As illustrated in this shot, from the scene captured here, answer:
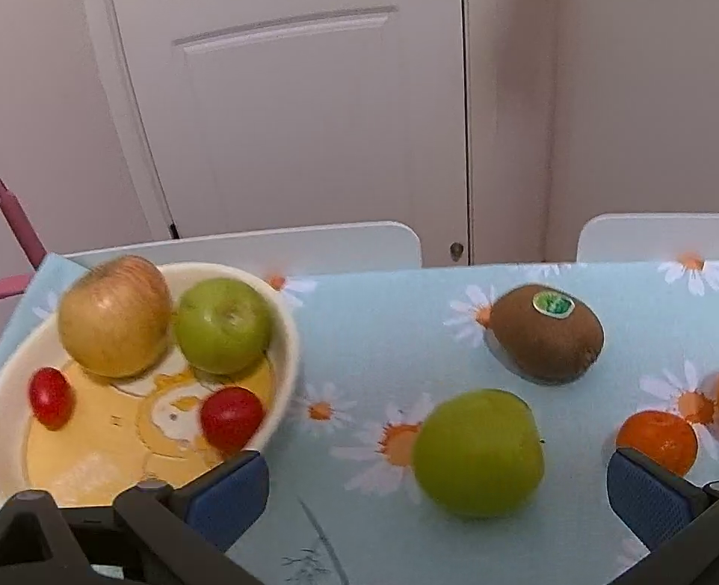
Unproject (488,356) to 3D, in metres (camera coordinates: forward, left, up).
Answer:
(0.303, -0.071, -0.035)

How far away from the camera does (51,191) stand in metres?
1.00

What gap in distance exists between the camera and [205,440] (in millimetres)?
277

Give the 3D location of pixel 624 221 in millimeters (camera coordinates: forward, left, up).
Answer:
(332, -170, 48)

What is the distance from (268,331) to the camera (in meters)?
0.30

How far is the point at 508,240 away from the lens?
1.38 metres

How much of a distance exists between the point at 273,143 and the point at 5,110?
24.38 inches

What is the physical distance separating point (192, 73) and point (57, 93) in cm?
31.1

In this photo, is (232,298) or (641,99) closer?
(232,298)

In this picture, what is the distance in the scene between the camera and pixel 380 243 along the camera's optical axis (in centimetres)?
35.8

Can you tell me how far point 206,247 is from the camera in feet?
1.21

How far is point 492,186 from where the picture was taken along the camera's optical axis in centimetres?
128.1

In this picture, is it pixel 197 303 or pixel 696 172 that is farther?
pixel 696 172

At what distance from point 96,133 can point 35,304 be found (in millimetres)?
977

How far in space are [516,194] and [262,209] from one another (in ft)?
2.04

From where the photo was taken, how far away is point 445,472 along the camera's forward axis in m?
0.21

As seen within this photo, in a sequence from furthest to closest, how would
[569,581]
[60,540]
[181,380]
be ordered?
[181,380]
[569,581]
[60,540]

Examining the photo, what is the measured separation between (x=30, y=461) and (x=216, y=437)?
13.1 cm

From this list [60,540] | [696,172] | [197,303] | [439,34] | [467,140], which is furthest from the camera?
[467,140]

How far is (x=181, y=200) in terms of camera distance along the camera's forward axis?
53.89 inches

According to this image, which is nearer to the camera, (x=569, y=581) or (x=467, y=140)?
(x=569, y=581)

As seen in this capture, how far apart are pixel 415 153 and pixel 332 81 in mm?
253

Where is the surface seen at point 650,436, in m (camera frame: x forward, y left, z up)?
(0.212, -0.125, -0.062)
